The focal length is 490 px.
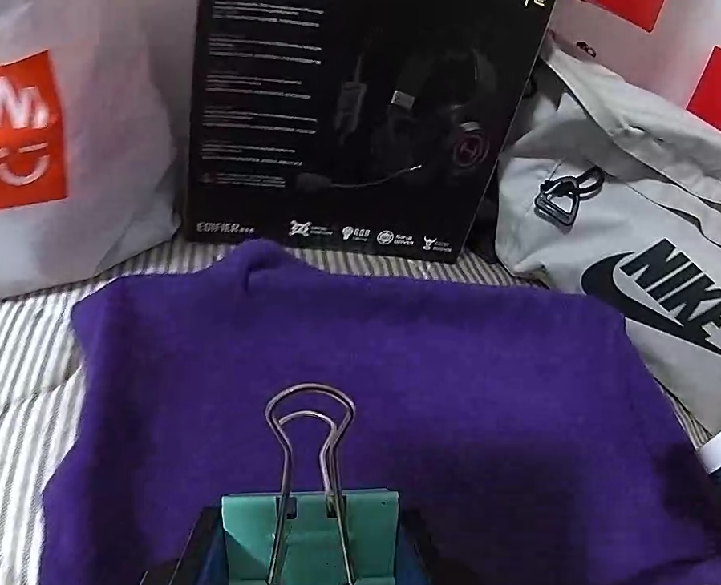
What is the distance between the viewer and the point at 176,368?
9.44 inches

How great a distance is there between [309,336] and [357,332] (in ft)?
0.094

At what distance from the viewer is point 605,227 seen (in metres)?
0.332

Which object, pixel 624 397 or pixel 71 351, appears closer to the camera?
pixel 71 351

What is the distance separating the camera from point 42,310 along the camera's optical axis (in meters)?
0.265

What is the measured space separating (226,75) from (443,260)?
21.6 centimetres

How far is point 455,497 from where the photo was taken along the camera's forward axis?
0.224 meters

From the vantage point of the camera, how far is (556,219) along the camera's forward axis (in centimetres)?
34.4

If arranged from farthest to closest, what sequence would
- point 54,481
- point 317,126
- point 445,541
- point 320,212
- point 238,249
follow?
point 320,212 → point 317,126 → point 238,249 → point 445,541 → point 54,481

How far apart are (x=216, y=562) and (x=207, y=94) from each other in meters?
0.265

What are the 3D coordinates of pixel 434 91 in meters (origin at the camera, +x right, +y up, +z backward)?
(0.049, 0.131, -0.298)

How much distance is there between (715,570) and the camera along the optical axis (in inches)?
7.29

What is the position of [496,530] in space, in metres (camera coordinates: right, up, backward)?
(0.069, -0.112, -0.214)

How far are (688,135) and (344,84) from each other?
0.781 ft

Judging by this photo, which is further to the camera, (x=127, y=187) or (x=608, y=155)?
(x=608, y=155)

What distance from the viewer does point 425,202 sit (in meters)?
0.354

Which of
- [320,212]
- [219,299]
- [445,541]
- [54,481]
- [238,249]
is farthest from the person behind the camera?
[320,212]

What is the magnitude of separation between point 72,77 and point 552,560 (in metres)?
0.322

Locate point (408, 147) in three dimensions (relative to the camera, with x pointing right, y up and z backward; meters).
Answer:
(0.033, 0.098, -0.322)

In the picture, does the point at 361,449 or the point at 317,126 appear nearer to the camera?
the point at 361,449

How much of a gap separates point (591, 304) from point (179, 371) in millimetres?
280

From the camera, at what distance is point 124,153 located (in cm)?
25.0

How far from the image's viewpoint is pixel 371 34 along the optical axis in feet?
0.877
